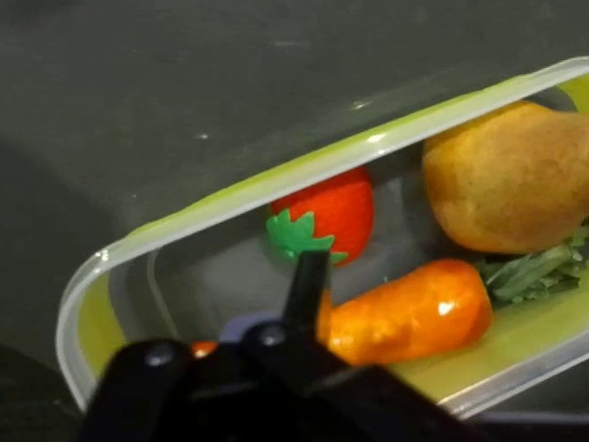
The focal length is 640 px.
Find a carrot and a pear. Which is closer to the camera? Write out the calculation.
Carrot: at (419, 317), depth ≈ 26.2 cm
Pear: at (523, 169), depth ≈ 22.4 cm
Depths: 22.4 < 26.2
Closer to the camera: pear
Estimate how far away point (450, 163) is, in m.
0.24
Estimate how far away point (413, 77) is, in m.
0.29
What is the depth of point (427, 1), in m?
0.28
